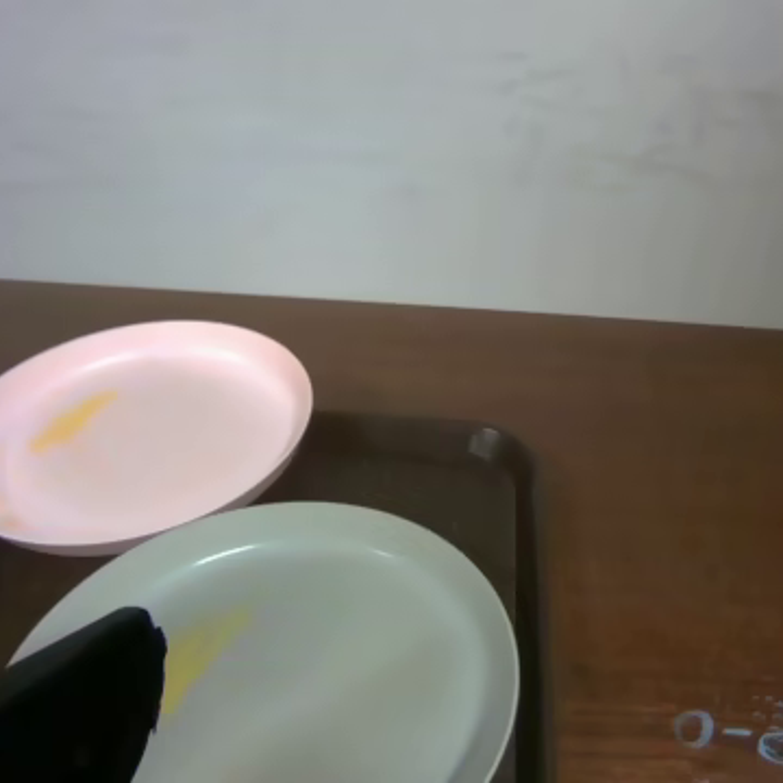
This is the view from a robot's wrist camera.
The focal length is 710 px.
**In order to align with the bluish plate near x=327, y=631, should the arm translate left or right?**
left

